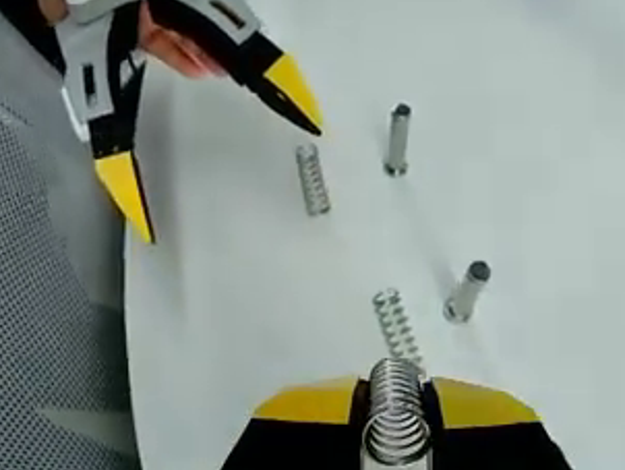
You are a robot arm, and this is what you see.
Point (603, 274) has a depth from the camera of 0.26 meters.
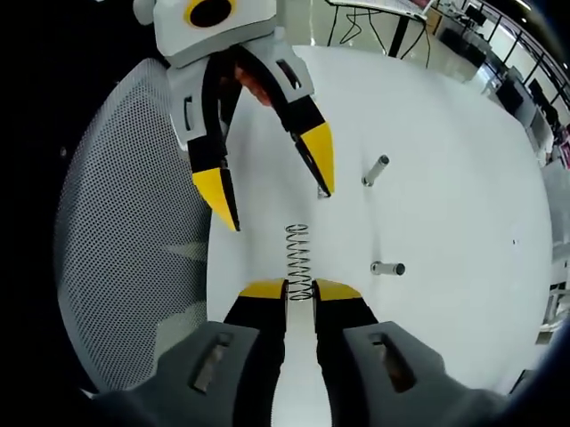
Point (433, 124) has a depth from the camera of 0.29 meters.
